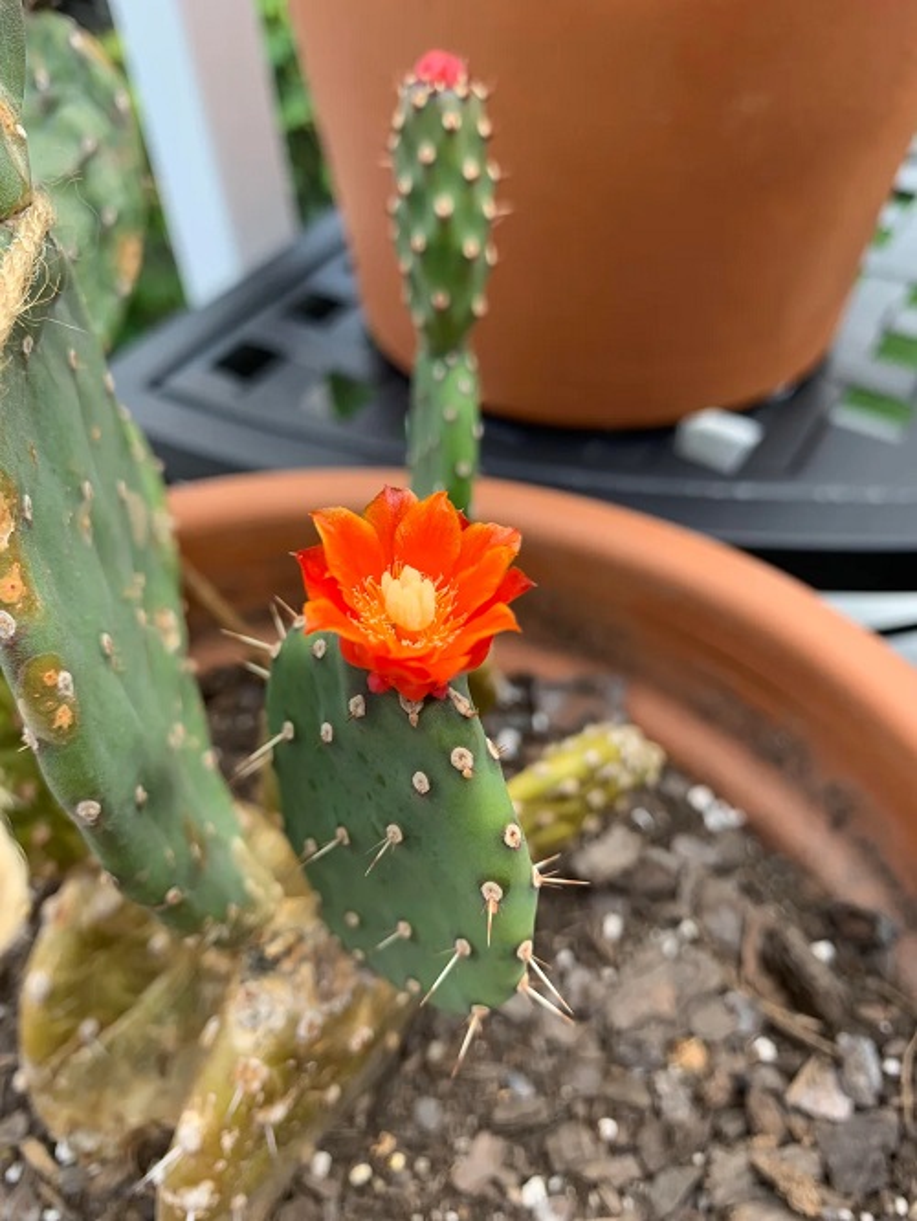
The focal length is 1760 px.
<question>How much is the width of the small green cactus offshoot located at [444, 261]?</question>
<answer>Approximately 2.8cm.</answer>
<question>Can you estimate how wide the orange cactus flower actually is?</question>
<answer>4.5cm or so.</answer>
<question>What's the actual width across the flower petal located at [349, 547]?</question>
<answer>Somewhere near 1.2cm.</answer>
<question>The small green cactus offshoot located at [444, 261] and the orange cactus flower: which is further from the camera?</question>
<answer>It's the small green cactus offshoot.</answer>
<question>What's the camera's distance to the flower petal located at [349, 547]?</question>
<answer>I'd estimate 35.8cm.</answer>
